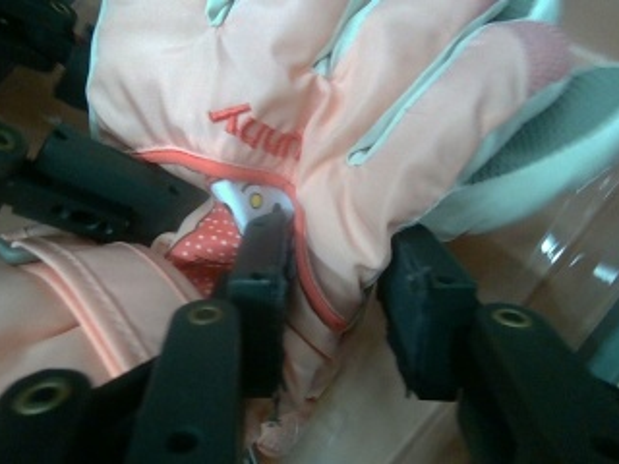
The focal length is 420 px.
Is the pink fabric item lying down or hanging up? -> It is lying down on the surface below.
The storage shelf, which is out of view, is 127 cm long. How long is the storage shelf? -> 127 cm
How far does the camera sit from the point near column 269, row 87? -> approximately 9.3 cm
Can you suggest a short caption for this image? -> Black robotic gripper fingers reach toward soft pink fabric gear with coral trim.
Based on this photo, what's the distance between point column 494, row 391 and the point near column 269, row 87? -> approximately 7.2 cm
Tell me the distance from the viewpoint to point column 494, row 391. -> approximately 6.0 cm
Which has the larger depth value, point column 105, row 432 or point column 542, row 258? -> point column 542, row 258
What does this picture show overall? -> A close-up from a gripper's camera shows pale pink gloves or similar padded fabric gear with light mint edges and coral trim. Black gripper fingers with brass-coloured fittings reach in around the fabric. Beneath it is a tan, shiny surface.
